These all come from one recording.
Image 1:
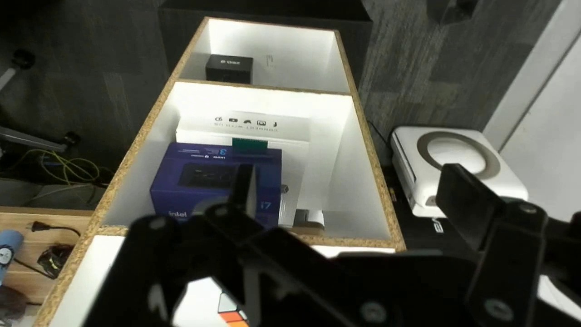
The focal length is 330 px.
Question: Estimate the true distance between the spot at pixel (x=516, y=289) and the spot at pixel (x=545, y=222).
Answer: 5.4 cm

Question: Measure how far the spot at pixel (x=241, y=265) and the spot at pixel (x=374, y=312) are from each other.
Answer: 4.5 cm

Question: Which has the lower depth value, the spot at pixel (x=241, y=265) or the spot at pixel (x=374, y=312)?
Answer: the spot at pixel (x=374, y=312)

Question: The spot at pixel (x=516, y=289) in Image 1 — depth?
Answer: 7.1 cm

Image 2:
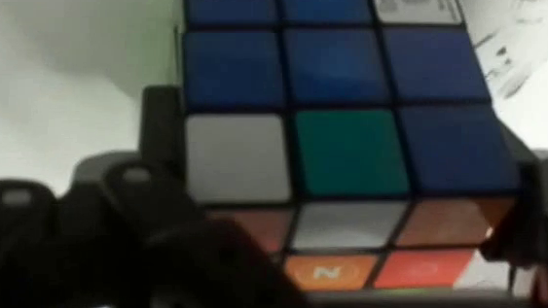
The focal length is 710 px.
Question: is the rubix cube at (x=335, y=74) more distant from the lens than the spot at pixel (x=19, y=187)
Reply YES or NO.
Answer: YES

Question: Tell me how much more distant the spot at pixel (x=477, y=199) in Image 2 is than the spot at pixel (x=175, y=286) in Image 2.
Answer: 4.1 cm

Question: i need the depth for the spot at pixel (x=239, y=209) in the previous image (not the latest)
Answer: 11.6 cm

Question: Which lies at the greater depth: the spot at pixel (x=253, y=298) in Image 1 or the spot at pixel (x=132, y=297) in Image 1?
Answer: the spot at pixel (x=253, y=298) in Image 1

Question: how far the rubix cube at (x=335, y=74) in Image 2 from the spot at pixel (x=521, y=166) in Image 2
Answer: 3.8 cm

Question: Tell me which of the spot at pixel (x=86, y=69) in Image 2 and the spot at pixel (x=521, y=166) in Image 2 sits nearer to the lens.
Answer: the spot at pixel (x=521, y=166) in Image 2

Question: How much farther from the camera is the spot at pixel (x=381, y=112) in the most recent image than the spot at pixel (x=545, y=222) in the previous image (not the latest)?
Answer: 2.8 cm

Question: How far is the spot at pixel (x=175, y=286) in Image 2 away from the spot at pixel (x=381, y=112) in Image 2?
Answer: 6.2 cm

